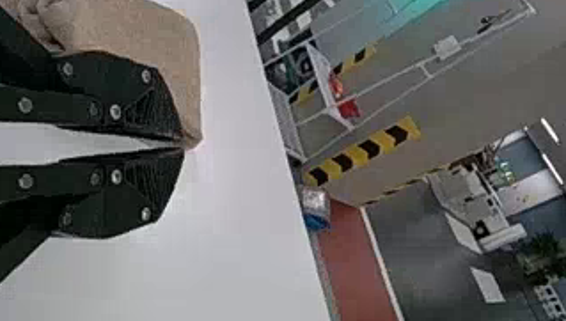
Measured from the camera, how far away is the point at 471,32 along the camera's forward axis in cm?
208.9

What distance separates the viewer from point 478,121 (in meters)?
2.252

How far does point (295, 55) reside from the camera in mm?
2896

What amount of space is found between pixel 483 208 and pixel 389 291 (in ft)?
19.395

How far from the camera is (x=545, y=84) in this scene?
205.8cm

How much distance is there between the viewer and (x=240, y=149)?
539mm

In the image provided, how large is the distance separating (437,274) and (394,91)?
2779mm

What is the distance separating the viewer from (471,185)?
713.0cm

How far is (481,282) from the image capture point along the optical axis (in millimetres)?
6071

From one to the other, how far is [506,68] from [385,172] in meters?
1.006

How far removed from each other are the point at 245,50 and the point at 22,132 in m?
0.460

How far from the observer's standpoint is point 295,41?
294.7cm

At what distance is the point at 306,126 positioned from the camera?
2.590 m

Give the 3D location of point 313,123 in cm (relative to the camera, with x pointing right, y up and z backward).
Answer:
(20.5, 25.0, -256.1)

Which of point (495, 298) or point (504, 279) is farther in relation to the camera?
point (504, 279)

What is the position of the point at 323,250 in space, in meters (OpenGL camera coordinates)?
(0.260, -0.566, -2.435)

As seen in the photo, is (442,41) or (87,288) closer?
(87,288)

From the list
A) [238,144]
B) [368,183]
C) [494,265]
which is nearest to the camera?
[238,144]

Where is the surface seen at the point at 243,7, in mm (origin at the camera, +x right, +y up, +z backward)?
(-80, 318, -794)

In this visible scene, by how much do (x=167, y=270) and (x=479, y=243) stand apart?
29.065 feet

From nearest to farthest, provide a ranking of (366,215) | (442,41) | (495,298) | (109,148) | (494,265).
1. (109,148)
2. (442,41)
3. (366,215)
4. (495,298)
5. (494,265)

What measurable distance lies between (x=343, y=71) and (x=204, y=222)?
2.317 metres

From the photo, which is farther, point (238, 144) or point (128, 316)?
point (238, 144)
